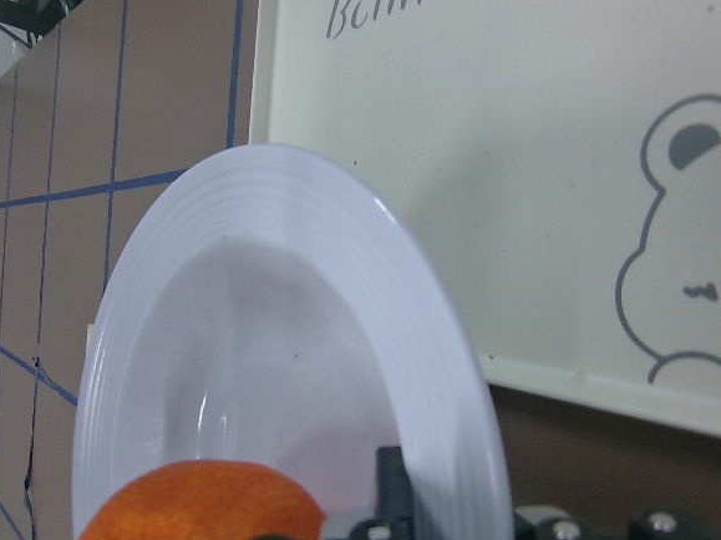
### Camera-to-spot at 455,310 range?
Around 13 cm.

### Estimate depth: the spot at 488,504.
Around 12 cm.

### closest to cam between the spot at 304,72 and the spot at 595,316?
The spot at 595,316.

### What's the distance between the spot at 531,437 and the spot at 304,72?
Around 26 cm.

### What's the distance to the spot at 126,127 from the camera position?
Around 60 cm.

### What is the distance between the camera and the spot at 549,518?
Around 11 cm.

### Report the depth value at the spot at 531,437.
Around 24 cm.

